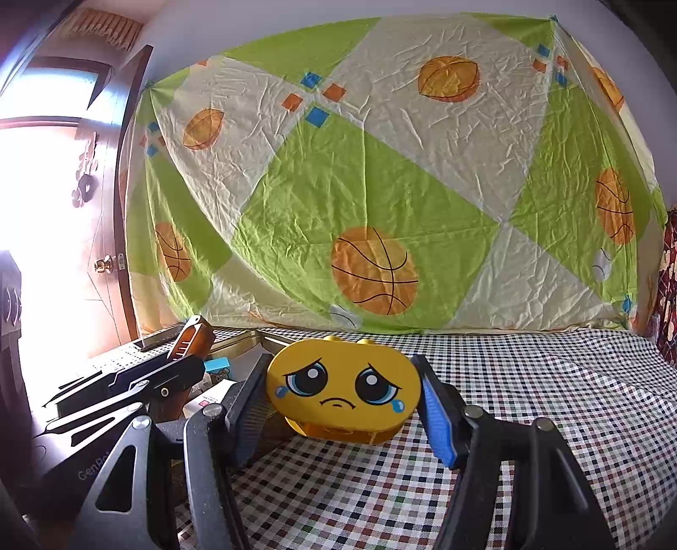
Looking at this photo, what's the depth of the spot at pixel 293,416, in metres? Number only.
0.086
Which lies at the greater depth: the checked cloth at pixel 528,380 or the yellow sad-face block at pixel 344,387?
checked cloth
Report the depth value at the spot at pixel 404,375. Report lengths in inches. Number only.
3.8
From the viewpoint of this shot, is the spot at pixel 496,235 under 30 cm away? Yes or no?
no
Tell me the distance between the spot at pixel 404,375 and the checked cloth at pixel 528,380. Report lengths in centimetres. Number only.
30.2
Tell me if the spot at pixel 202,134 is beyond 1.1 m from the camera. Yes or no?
no
